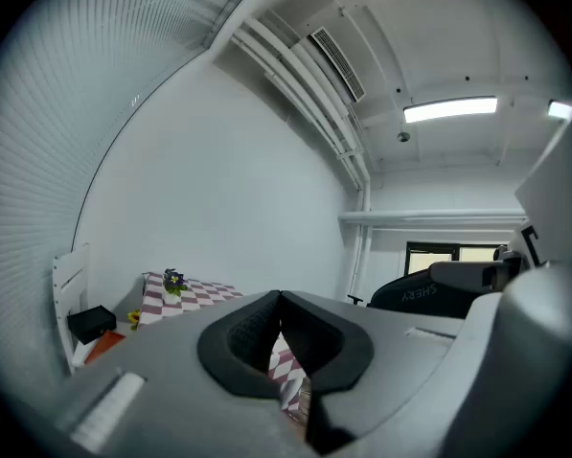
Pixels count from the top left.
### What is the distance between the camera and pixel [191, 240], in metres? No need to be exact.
approx. 0.90m

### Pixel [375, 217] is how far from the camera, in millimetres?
approx. 2080mm

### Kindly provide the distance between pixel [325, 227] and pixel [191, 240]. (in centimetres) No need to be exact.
approx. 181cm

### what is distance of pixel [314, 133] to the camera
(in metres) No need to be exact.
approx. 1.97m

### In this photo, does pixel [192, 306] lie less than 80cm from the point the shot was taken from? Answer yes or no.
yes

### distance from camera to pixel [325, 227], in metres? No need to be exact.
approx. 2.19m

